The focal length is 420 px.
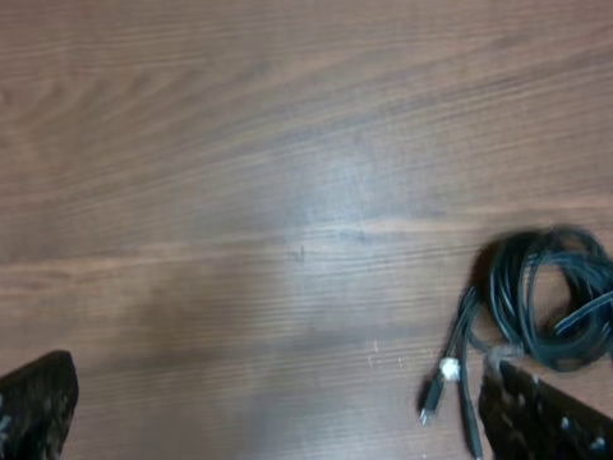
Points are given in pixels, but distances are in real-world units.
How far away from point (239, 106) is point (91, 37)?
0.117m

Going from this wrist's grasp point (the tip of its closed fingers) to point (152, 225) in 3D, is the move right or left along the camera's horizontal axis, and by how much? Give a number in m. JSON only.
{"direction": "left", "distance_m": 0.098}

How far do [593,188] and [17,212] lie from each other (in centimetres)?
40.0

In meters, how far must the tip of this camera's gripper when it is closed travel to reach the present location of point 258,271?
0.185

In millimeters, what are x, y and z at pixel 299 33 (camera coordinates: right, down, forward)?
(-5, -140, 296)

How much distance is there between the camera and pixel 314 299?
11.00 inches

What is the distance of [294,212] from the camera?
28.4 cm

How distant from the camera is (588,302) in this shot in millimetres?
281

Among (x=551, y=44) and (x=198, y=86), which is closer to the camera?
(x=198, y=86)

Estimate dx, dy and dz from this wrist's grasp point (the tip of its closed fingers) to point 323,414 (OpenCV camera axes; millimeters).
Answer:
(17, 88, 178)

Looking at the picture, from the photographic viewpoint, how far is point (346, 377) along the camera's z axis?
0.276m

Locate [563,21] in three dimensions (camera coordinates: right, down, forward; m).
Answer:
(0.189, -0.154, 0.313)

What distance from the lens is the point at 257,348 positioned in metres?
0.273

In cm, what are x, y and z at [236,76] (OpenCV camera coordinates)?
(-4.9, -10.8, 28.9)

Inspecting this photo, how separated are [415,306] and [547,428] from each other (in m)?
0.213

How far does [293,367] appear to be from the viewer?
274 mm

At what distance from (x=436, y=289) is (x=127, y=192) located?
8.68 inches

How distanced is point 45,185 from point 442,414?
309mm

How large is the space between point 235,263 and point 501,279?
0.171 meters

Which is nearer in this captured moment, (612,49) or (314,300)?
(314,300)

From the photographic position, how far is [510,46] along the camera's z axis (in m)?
0.308

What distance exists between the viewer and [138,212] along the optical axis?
27.5 cm

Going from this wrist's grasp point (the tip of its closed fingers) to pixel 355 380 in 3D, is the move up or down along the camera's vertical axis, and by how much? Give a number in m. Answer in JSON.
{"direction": "down", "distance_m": 0.066}

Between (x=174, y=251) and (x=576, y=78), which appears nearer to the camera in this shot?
(x=174, y=251)

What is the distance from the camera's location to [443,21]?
0.305 m
